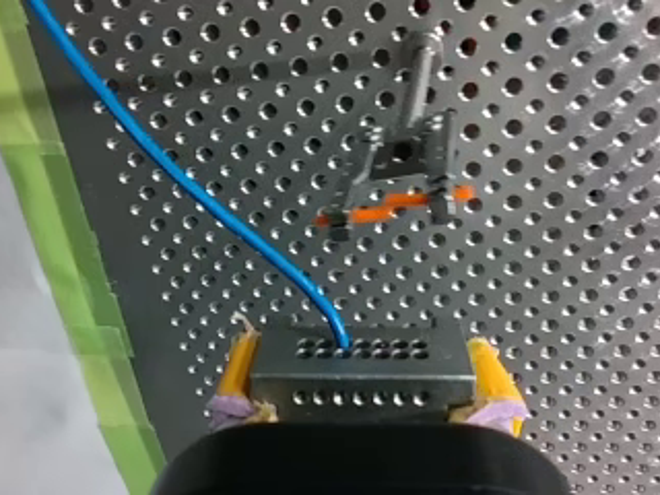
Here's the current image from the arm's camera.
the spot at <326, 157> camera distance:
32.5 cm.
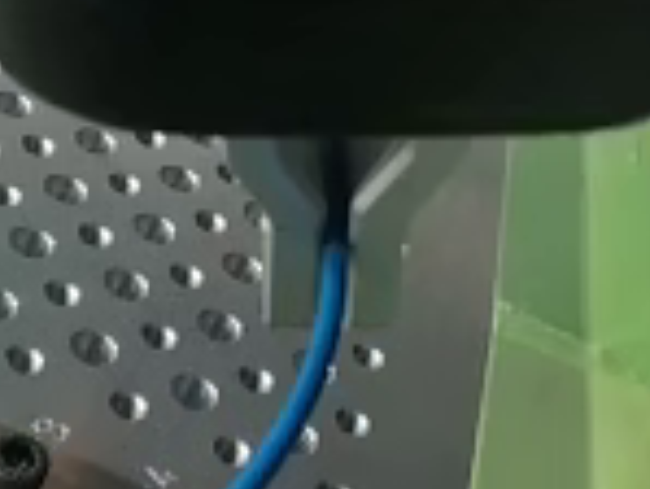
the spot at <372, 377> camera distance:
26.2 cm.
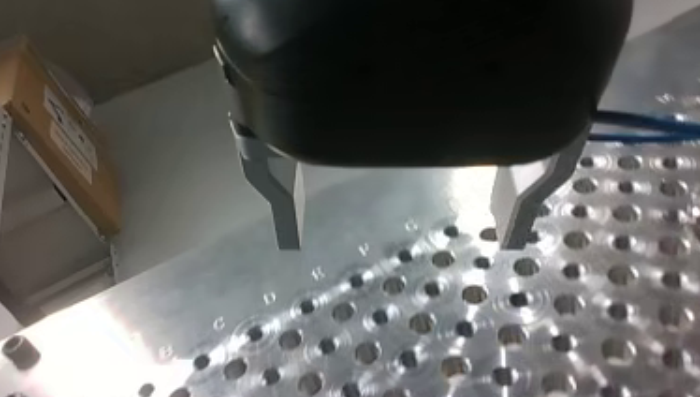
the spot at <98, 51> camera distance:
210.4 cm.
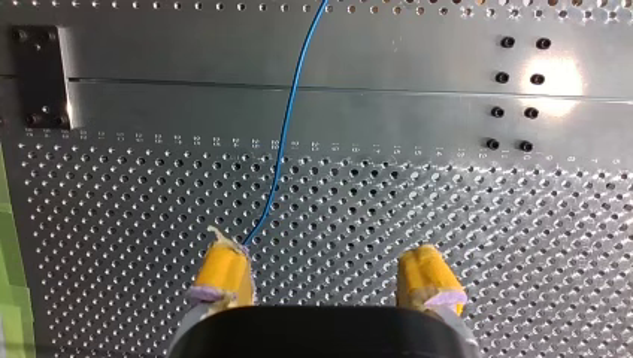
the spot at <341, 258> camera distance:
47.3 cm.
